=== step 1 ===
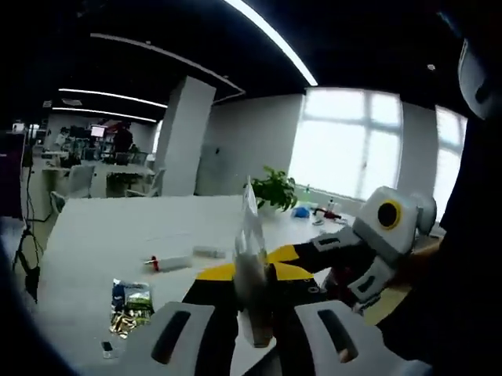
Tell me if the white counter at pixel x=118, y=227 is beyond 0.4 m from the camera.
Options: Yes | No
Yes
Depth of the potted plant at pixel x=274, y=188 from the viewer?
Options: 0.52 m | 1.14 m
1.14 m
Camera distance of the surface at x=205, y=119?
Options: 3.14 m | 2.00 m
3.14 m
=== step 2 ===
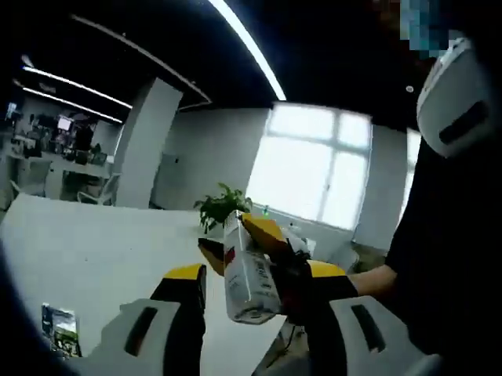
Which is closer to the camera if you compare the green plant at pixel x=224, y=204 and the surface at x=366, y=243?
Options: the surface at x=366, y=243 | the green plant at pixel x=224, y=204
the green plant at pixel x=224, y=204
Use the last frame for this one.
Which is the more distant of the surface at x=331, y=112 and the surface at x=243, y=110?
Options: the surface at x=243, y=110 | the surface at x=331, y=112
the surface at x=243, y=110
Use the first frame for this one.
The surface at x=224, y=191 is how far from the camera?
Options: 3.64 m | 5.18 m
3.64 m
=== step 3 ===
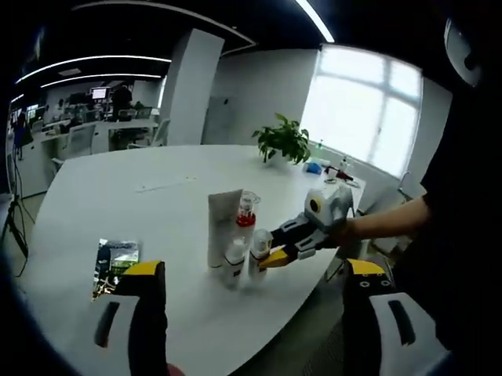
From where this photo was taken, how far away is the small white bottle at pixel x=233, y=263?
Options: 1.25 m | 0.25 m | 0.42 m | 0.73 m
0.25 m
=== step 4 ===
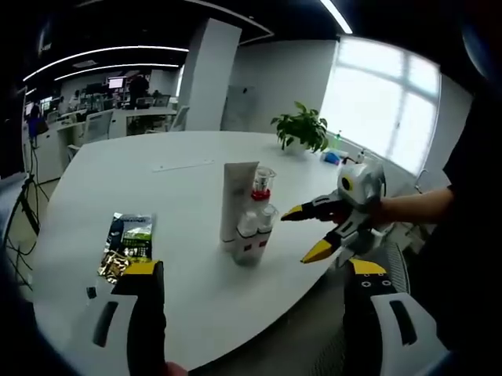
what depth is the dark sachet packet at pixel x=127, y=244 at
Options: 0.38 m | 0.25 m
0.25 m
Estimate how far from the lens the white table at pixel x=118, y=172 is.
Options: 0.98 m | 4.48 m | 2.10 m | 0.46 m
0.46 m
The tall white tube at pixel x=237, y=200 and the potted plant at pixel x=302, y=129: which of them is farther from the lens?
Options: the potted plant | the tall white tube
the potted plant
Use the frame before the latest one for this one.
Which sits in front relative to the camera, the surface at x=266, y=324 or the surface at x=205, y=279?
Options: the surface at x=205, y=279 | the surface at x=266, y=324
the surface at x=266, y=324
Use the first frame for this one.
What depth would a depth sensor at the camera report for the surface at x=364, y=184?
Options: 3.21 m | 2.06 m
2.06 m
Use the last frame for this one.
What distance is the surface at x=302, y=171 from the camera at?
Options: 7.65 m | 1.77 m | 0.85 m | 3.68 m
0.85 m
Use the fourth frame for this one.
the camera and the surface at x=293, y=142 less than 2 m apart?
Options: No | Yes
Yes
